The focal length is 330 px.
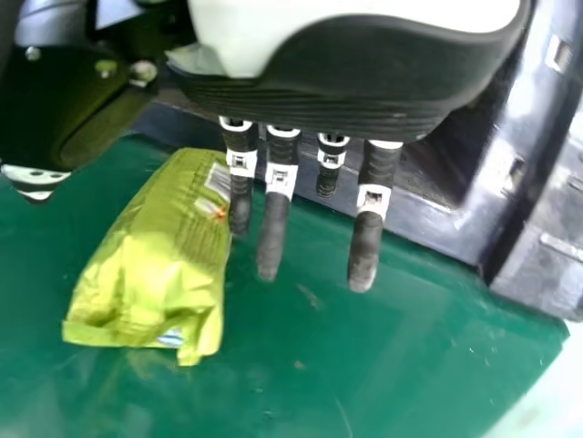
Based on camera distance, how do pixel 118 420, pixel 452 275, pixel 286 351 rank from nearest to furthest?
pixel 118 420 < pixel 286 351 < pixel 452 275

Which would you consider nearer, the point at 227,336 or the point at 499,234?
the point at 227,336

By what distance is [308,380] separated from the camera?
0.129 metres

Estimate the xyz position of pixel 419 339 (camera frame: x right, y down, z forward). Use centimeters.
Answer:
(6.4, 7.8, 16.6)

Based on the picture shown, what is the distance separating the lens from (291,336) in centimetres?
14.9

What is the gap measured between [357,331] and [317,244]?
7.6 cm

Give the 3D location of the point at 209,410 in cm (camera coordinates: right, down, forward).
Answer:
(-3.5, 7.8, 10.5)

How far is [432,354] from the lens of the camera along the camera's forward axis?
0.158m

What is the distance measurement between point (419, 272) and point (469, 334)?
0.059 m

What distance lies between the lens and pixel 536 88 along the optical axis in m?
0.185

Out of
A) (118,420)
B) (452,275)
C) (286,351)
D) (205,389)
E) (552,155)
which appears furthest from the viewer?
(452,275)

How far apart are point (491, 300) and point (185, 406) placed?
213 mm

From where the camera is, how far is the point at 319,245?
225mm

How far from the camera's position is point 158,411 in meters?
0.098

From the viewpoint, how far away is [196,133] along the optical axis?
0.866 ft

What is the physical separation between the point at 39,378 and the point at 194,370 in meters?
0.063

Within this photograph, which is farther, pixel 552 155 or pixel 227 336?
pixel 552 155

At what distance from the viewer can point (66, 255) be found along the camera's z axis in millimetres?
147

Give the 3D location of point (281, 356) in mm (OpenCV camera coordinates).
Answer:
(-10, 70, 137)

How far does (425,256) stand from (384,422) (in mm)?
149

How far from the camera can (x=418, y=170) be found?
11.90 inches

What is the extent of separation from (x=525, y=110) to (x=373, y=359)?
186mm

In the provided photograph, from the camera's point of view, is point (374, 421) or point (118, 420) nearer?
point (118, 420)
